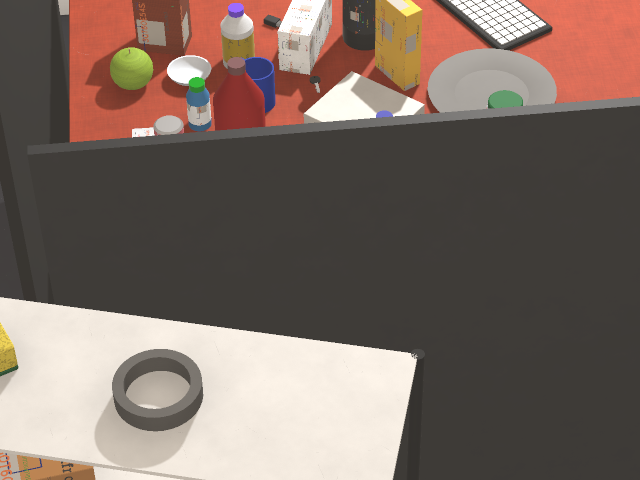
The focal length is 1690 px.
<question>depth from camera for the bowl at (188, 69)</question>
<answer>3.3 metres.</answer>
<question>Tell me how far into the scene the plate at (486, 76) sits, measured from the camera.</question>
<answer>3.3 metres.</answer>
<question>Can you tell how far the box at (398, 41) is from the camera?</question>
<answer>3.2 metres.</answer>
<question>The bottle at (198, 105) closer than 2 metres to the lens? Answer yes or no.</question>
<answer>No.</answer>
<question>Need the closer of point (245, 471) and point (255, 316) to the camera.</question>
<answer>Point (245, 471).</answer>
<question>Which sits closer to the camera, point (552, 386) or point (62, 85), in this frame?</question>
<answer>Point (552, 386).</answer>
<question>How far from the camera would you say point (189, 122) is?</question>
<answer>3.2 metres.</answer>
